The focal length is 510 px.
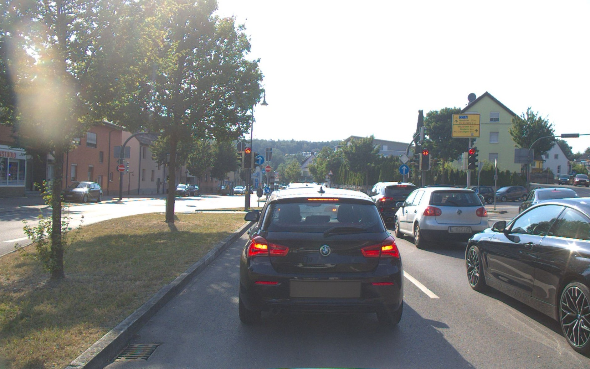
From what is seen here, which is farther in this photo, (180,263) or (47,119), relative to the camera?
(180,263)

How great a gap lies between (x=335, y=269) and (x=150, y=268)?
418 cm

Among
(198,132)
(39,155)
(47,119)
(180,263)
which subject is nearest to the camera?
(47,119)

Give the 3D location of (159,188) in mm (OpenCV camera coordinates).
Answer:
(-18490, 564, 69116)

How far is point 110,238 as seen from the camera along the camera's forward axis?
1271 centimetres

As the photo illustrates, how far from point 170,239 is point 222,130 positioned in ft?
17.5

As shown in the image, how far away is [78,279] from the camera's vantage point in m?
7.07

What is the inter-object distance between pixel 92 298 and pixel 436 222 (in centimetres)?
827

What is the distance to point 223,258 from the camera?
10.3 m

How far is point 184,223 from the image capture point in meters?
17.7

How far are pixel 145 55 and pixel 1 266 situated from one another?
4.33 meters

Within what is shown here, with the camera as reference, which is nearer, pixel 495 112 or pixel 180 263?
pixel 180 263

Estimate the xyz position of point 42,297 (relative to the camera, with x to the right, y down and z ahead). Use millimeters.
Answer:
(-3036, 1290, 6130)

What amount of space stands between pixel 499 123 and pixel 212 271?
67034mm

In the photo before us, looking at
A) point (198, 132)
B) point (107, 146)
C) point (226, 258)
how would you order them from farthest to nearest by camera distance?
point (107, 146) → point (198, 132) → point (226, 258)

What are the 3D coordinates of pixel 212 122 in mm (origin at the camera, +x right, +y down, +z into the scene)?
(-2686, -1920, 16496)

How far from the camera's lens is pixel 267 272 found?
16.1ft

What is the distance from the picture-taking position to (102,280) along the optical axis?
23.2 feet

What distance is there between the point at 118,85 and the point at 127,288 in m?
2.48

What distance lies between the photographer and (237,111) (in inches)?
626

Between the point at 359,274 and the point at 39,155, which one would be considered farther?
the point at 39,155

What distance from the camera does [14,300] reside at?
586 cm

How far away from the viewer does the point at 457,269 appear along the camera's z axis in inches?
363
